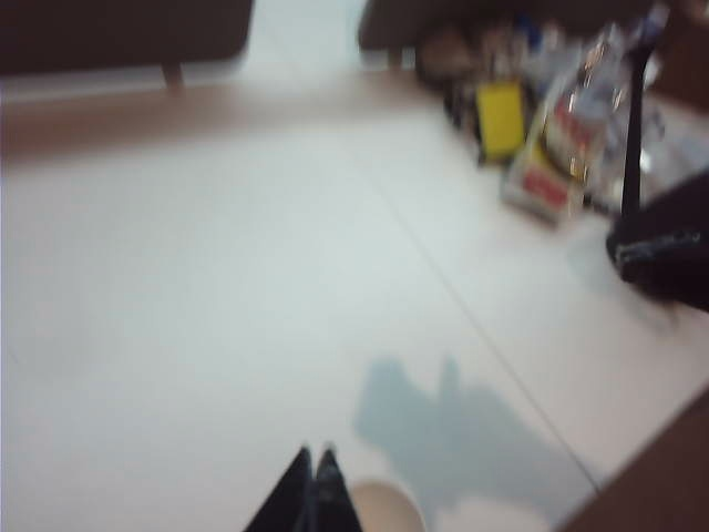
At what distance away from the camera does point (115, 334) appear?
1.609 feet

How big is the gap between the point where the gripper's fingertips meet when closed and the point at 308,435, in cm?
42.2

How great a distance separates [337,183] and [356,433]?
1.148ft

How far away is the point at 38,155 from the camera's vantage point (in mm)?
572

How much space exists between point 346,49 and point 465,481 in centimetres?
73.7

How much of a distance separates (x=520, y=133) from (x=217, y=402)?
2.083ft

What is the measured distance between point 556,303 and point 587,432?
0.612 feet

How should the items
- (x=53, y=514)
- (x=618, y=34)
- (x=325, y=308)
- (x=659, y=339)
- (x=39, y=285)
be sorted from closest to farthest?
(x=53, y=514) < (x=39, y=285) < (x=325, y=308) < (x=659, y=339) < (x=618, y=34)

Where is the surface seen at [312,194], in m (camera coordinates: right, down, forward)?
(-0.069, -0.099, 0.681)

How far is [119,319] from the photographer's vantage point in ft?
1.638

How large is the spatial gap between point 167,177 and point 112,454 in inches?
12.85

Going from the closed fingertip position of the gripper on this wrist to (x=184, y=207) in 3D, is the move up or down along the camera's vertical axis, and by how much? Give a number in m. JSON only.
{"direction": "up", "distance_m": 0.109}

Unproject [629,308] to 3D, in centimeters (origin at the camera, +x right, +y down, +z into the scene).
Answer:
(40.0, 6.2, 76.1)

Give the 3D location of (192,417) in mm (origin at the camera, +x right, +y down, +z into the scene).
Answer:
(-160, 140, 470)

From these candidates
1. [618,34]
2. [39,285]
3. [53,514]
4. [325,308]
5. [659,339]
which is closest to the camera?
[53,514]

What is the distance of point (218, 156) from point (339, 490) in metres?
0.634

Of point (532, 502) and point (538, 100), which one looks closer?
point (532, 502)

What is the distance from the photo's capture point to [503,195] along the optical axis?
2.698ft

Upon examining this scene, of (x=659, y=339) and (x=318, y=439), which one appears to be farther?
(x=659, y=339)

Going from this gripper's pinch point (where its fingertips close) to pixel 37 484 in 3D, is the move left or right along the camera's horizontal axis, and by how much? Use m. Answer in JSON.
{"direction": "left", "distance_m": 0.252}

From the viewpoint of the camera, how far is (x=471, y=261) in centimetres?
71.0

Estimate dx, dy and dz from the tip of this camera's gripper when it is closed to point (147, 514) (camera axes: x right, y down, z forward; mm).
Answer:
(-168, 165, 320)

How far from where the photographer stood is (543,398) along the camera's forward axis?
0.612m

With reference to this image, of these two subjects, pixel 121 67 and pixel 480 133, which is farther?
pixel 480 133

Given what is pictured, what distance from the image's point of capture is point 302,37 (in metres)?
0.882

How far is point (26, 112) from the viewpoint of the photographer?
59.9 cm

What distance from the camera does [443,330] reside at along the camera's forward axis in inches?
24.50
